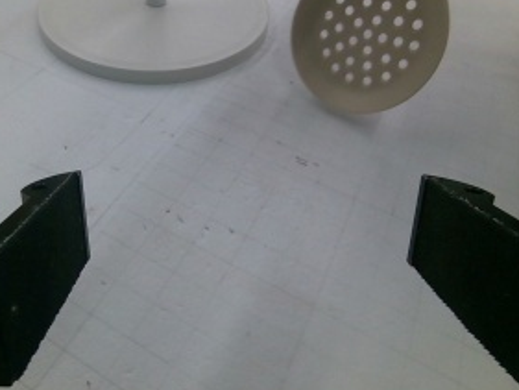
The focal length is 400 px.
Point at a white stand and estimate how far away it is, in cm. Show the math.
Location: (135, 39)
Edges: (39, 17), (266, 17)
Size in pixels = 266 − 39 = 227 px
Physical size ≈ 20.0 cm
Depth = focal length × physical size / size in pixels = 400 × 20.0 / 227 = 35.2 cm
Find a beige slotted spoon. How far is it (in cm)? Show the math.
Location: (370, 19)
Edges: (292, 32), (447, 32)
Size in pixels = 447 − 292 = 155 px
Physical size ≈ 9.8 cm
Depth = focal length × physical size / size in pixels = 400 × 9.8 / 155 = 25.3 cm
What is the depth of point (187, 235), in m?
0.230
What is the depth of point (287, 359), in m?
0.190
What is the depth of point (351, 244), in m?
0.231
